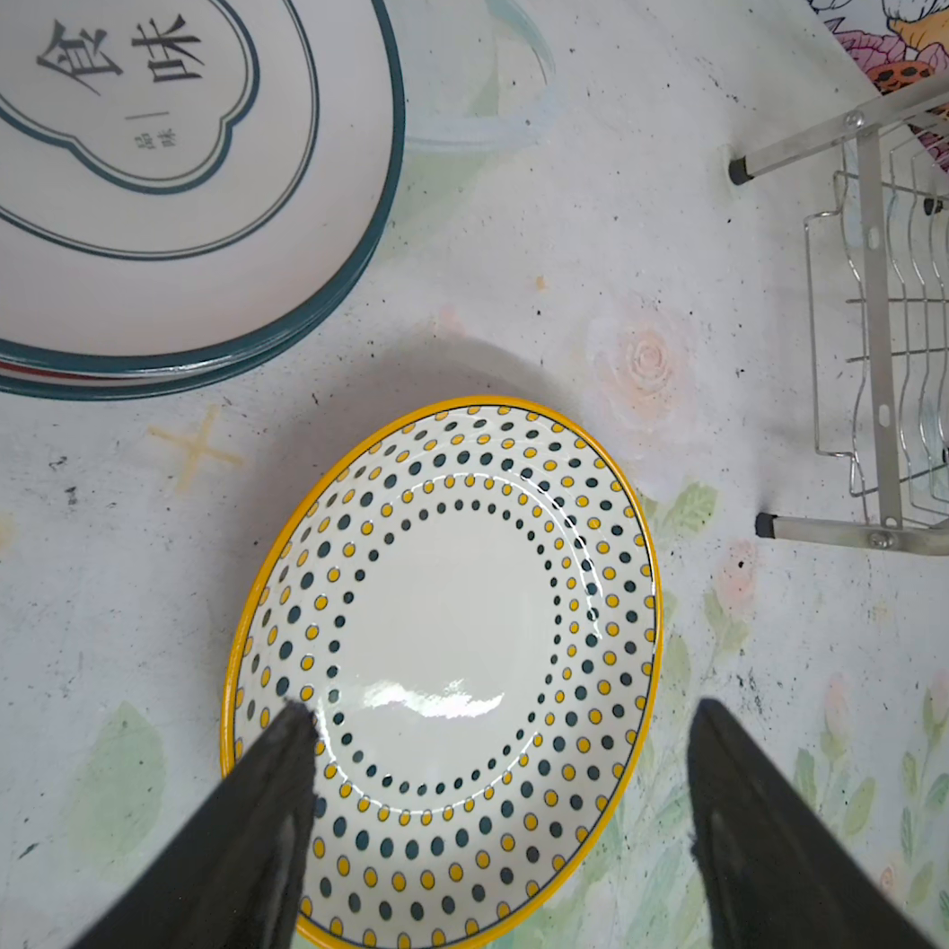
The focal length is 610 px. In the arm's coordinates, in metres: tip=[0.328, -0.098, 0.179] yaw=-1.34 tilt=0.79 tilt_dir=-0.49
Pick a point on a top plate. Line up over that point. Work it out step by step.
Top plate: pixel (63, 136)
Spot straight below the gripper: (273, 587)
Gap right in the picture ≈ -0.065 m
Gap up in the picture ≈ 0.128 m
Picture right, in the arm's axes = (cos(yaw), sin(yaw)) = (cos(-1.34), sin(-1.34)) = (0.229, -0.973)
Picture up, in the arm's axes = (-sin(yaw), cos(yaw)) = (0.973, 0.229)
Move = gap right × picture right + gap up × picture up = -0.065 × (0.229, -0.973) + 0.128 × (0.973, 0.229) = (0.110, 0.093) m
Target = tip + move = (0.328, -0.098) + (0.110, 0.093) = (0.438, -0.005) m
Length of the move = √(0.110² + 0.093²) = 0.144 m
Lined up already (within 0.02 m)? 0.144 ≥ 0.02, so no
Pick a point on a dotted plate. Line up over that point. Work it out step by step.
Dotted plate: pixel (452, 608)
Spot straight below the gripper: (273, 587)
Gap right in the picture ≈ 0.085 m
Gap up in the picture ≈ -0.022 m
Picture right, in the arm's axes = (cos(yaw), sin(yaw)) = (cos(-1.34), sin(-1.34)) = (0.229, -0.973)
Picture up, in the arm's axes = (-sin(yaw), cos(yaw)) = (0.973, 0.229)
Move = gap right × picture right + gap up × picture up = 0.085 × (0.229, -0.973) + (-0.022) × (0.973, 0.229) = (-0.002, -0.088) m
Target = tip + move = (0.328, -0.098) + (-0.002, -0.088) = (0.326, -0.186) m
Length of the move = √((-0.002)² + (-0.088)²) = 0.088 m
Lined up already (within 0.02 m)? 0.088 ≥ 0.02, so no
